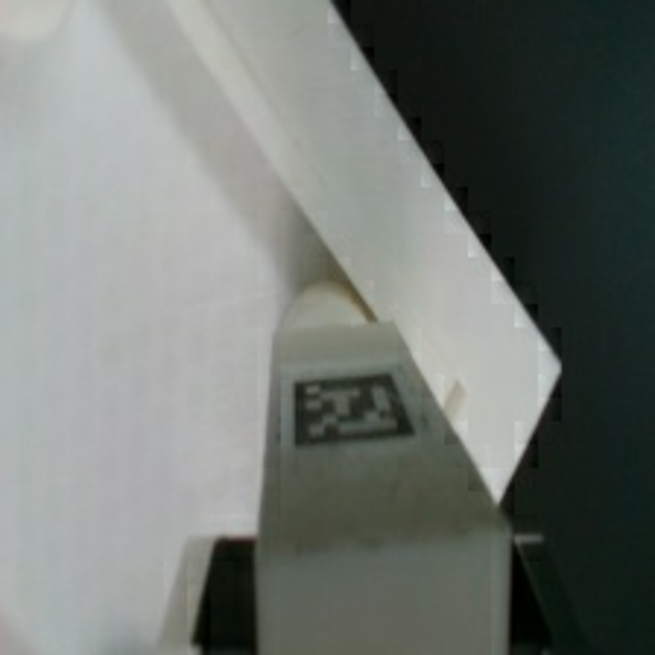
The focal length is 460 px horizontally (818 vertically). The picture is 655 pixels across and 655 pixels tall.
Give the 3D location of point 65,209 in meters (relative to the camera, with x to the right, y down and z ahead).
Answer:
(-0.082, -0.020, 0.144)

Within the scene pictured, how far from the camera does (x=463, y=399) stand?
130 millimetres

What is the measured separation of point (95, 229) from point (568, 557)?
175 millimetres

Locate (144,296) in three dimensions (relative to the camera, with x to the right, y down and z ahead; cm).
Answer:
(-6.0, -0.5, 14.8)

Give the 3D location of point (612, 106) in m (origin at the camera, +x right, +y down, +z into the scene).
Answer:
(0.092, -0.040, 0.153)

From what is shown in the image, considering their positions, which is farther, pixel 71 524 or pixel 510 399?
pixel 71 524

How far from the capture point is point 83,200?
0.471ft

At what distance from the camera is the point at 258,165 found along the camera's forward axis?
146 mm

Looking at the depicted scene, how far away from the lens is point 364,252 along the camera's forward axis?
0.124 meters

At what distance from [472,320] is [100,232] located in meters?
0.113

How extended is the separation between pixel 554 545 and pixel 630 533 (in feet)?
0.095

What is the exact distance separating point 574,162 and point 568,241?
0.048 feet

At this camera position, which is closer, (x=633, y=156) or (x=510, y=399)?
(x=510, y=399)

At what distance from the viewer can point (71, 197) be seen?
0.470ft

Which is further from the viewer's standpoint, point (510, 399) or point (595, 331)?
point (595, 331)

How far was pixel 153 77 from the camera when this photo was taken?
0.141 meters

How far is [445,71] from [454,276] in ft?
0.145

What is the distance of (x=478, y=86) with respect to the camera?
5.87 inches

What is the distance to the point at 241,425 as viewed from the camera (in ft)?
0.507

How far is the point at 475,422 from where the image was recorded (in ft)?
0.428

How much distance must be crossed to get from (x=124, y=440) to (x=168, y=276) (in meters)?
0.034
